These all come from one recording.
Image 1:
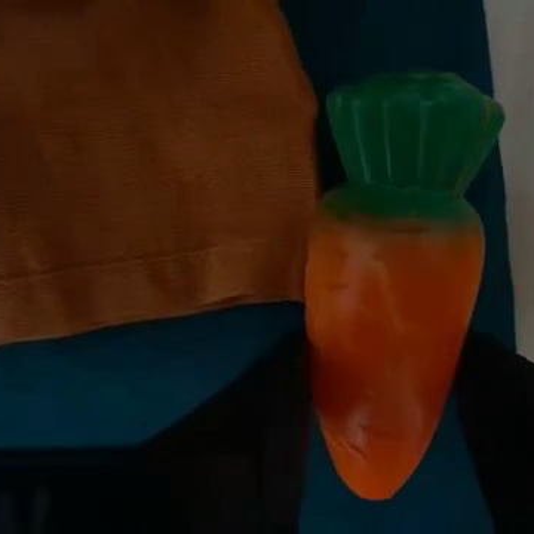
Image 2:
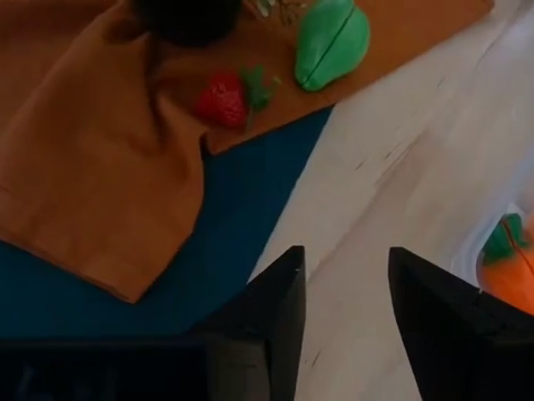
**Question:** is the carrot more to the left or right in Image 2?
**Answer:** right

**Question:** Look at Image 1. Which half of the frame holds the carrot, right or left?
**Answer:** right

